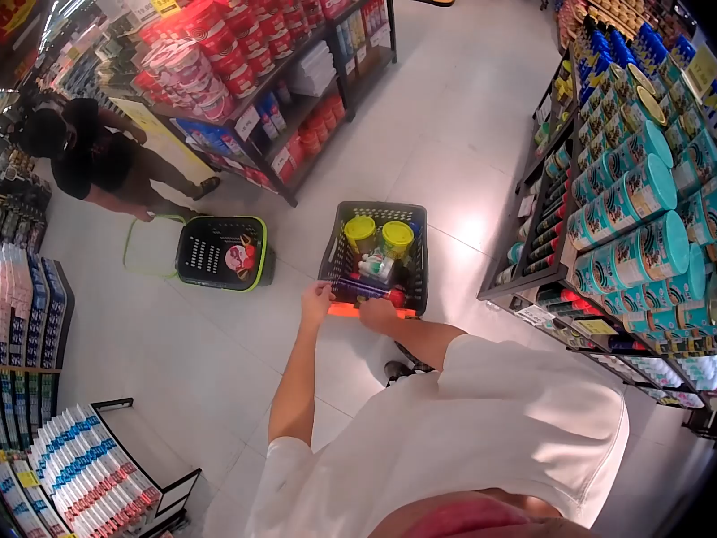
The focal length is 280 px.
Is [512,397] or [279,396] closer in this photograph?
[512,397]

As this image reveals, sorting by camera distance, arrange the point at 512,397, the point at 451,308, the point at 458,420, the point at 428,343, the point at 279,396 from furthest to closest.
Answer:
the point at 451,308 → the point at 428,343 → the point at 279,396 → the point at 458,420 → the point at 512,397

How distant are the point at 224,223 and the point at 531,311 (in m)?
1.59

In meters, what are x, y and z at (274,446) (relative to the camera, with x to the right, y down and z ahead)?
(-0.125, 0.284, 0.358)

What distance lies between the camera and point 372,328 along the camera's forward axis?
0.65 m

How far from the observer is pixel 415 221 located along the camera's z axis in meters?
1.19

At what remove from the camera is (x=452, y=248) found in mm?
1561

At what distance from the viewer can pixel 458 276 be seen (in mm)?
1512

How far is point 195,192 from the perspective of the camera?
1708 millimetres

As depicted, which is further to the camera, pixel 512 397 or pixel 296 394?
pixel 296 394

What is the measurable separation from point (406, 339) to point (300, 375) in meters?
0.22

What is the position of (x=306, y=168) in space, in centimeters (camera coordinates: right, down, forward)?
(-31.5, -61.7, 161.4)

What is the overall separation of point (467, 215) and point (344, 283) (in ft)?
2.98

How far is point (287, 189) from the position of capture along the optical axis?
150.4 cm

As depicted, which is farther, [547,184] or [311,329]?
[547,184]

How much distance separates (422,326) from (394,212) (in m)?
0.74

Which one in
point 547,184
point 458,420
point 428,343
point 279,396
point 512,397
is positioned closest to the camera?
point 512,397

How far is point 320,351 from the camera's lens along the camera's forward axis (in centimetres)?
151.2

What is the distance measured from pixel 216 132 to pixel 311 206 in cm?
84.2

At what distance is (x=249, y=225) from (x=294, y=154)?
533mm

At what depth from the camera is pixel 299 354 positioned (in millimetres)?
522

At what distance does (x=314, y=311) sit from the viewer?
592 millimetres

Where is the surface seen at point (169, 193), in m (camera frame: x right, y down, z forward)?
(-1.198, -0.471, 1.417)
